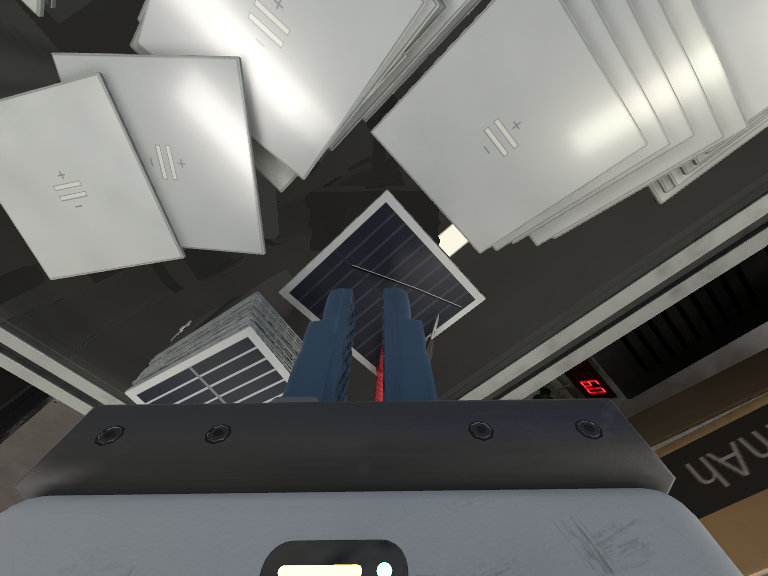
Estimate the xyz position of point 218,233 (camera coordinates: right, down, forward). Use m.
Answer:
(-0.078, -0.026, 0.168)

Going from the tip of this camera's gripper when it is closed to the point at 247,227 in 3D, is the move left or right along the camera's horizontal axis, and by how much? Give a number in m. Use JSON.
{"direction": "left", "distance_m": 0.056}

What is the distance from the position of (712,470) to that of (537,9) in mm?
231

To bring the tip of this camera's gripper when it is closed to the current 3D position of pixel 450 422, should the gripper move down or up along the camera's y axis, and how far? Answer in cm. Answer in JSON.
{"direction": "down", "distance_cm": 1.8}

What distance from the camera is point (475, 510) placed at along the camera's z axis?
0.05 m

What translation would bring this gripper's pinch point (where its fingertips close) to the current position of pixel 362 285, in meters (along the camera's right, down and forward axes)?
(-0.005, -0.010, 0.026)

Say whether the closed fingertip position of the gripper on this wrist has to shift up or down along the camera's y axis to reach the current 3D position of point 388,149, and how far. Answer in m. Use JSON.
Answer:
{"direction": "up", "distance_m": 0.072}

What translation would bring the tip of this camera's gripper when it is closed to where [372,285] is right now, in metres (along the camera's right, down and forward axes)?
(0.001, -0.010, 0.026)

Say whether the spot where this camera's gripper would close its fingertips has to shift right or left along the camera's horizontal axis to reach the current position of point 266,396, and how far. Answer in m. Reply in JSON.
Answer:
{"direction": "left", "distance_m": 0.053}

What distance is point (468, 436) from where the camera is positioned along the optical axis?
0.219 ft

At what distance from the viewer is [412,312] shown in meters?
0.20

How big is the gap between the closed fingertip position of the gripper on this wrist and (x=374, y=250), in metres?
0.03

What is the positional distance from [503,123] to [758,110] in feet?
0.32

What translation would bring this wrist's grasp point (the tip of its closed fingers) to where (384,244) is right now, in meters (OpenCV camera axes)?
(0.007, -0.031, 0.016)

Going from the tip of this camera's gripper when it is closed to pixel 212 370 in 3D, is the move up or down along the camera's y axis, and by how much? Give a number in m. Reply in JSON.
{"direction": "down", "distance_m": 0.031}

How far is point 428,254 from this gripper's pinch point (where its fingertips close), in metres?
0.04

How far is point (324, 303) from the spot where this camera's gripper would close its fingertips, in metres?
0.04

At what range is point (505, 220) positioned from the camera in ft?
0.55

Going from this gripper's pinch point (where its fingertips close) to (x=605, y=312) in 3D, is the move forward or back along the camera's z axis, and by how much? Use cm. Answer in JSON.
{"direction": "forward", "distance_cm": 3.5}

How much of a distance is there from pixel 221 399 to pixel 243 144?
4.86 inches
